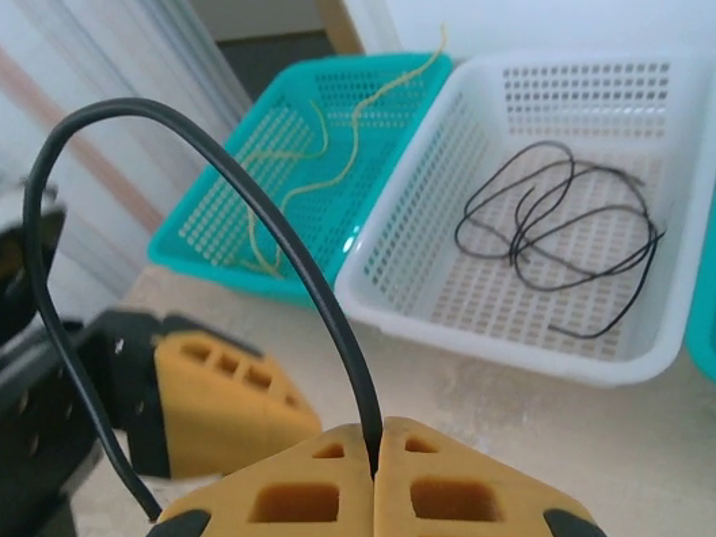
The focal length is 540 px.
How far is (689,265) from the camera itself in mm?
348

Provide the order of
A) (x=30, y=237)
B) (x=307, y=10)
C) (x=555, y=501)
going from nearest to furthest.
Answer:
(x=555, y=501) < (x=30, y=237) < (x=307, y=10)

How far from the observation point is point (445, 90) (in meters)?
0.571

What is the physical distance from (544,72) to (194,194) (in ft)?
1.372

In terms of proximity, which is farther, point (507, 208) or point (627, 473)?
point (507, 208)

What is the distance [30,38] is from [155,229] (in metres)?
0.305

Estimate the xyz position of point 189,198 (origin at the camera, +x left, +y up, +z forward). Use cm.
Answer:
(20.0, 8.3, 63.6)

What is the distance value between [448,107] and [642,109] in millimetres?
195

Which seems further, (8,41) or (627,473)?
(8,41)

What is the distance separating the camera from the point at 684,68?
1.561 ft

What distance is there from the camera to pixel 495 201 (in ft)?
1.901

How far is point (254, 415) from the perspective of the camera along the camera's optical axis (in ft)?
0.605

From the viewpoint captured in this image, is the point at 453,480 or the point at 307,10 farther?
the point at 307,10

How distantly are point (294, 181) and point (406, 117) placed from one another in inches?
6.92

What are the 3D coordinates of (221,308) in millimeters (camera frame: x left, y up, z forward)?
(166, -48, 657)

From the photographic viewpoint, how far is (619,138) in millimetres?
552

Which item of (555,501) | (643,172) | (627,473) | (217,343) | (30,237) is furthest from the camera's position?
(643,172)

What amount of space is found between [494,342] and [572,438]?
11.7cm

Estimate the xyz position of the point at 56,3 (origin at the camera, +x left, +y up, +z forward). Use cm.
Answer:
(38.4, 33.8, 67.8)

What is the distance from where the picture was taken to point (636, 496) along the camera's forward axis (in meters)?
0.374

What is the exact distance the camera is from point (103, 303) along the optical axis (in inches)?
31.40

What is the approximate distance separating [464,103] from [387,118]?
15.5cm

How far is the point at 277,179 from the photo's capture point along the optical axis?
2.397 feet
